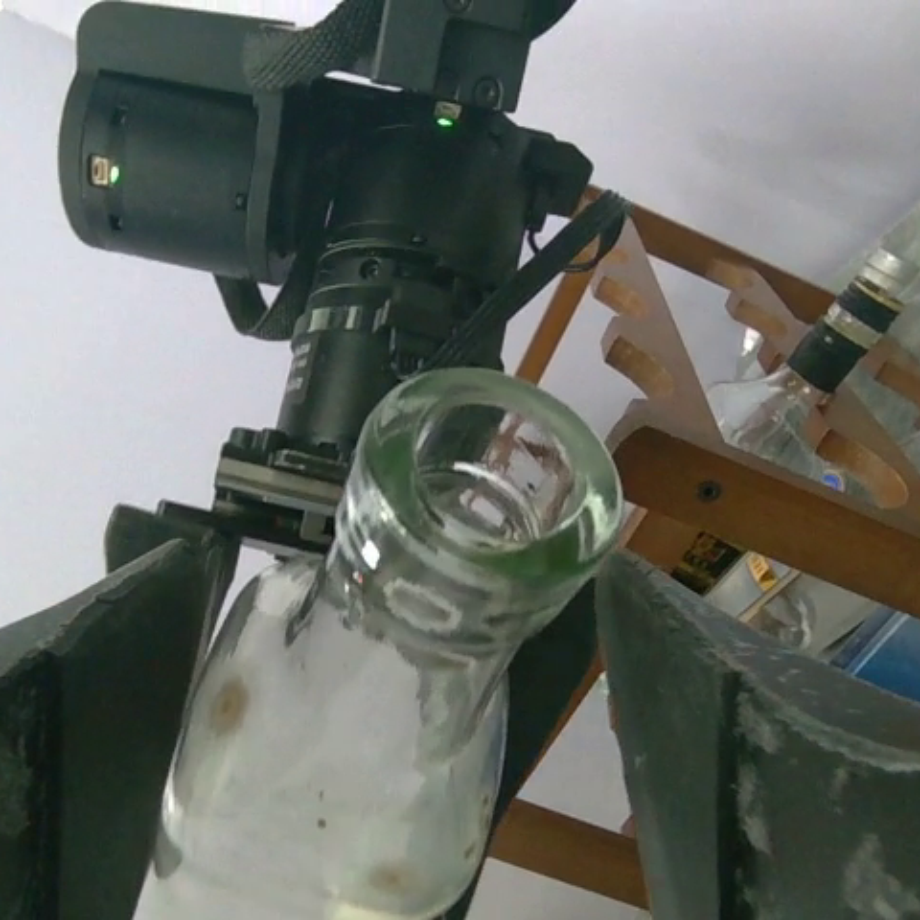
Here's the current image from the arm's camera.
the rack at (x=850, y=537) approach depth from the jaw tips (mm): 83
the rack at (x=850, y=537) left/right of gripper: right
